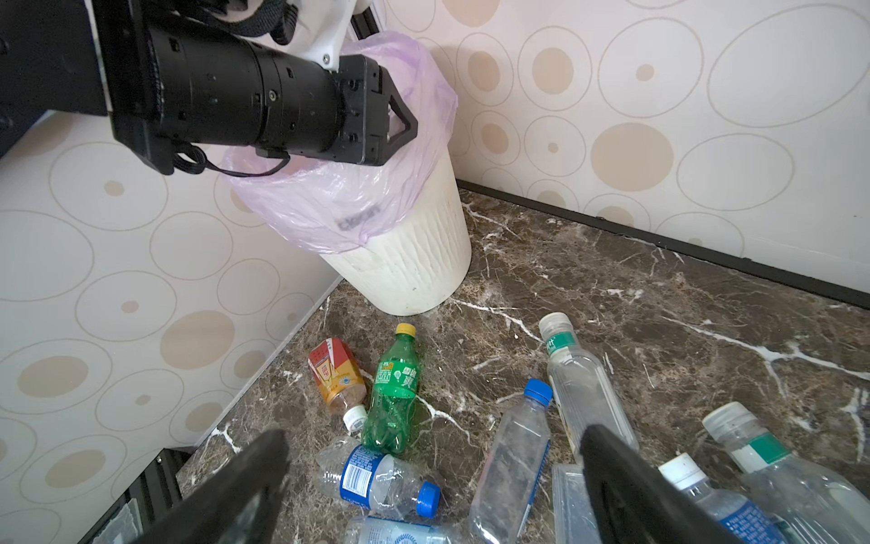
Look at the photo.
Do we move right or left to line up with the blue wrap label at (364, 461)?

left

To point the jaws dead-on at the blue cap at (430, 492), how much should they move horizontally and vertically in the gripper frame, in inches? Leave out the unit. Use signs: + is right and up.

-0.1, -10.9

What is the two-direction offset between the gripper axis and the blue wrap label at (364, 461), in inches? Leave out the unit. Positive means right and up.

-3.2, -10.6

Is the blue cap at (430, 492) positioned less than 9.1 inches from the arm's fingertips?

No.

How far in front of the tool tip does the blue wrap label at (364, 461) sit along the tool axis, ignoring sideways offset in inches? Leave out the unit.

6.6

